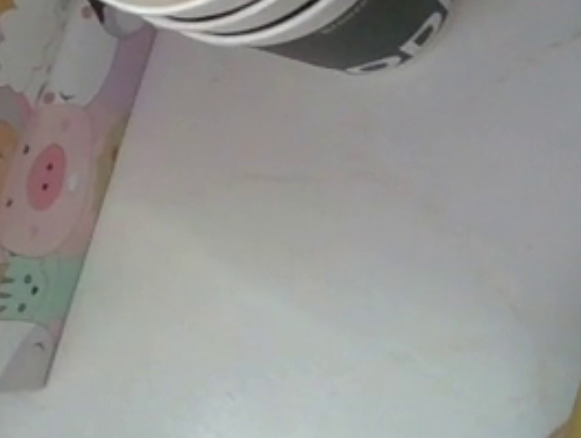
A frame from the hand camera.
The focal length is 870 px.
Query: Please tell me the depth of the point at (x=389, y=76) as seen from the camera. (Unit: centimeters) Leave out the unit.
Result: 34.0
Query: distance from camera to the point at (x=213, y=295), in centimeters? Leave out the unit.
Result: 36.8
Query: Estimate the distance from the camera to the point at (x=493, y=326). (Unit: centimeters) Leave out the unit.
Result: 32.0
